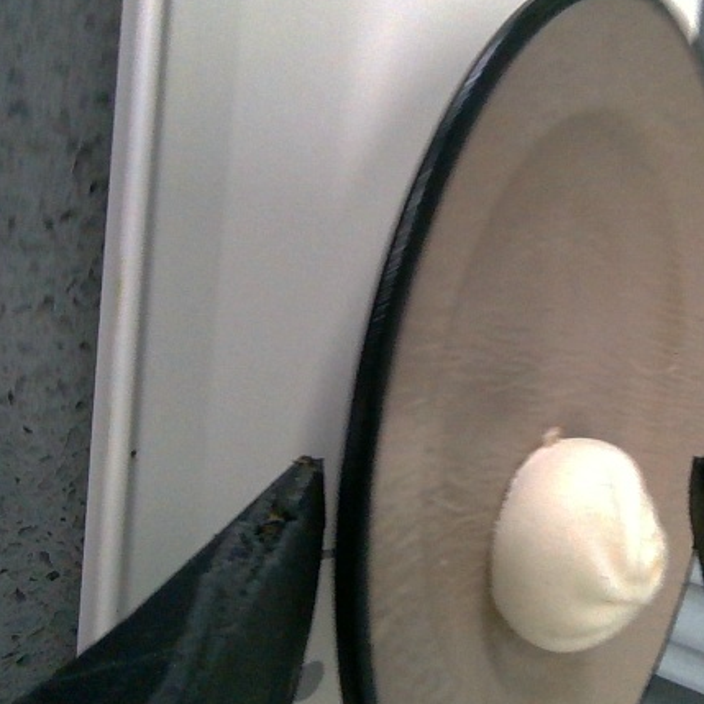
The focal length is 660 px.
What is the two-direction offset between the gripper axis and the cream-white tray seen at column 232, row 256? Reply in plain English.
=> In the gripper's own frame, pointing the fingers straight at the cream-white tray seen at column 232, row 256 calls for a shift of 4.8 centimetres left and 2.0 centimetres up.
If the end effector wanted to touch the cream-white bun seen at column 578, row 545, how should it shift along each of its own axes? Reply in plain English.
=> In the gripper's frame, the offset from the fingertips to the cream-white bun seen at column 578, row 545 is 2.5 centimetres right, 5.6 centimetres down and 3.7 centimetres forward.
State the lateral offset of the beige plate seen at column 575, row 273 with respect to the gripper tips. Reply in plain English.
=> The arm's lateral step to align the jaws with the beige plate seen at column 575, row 273 is 3.1 centimetres right.
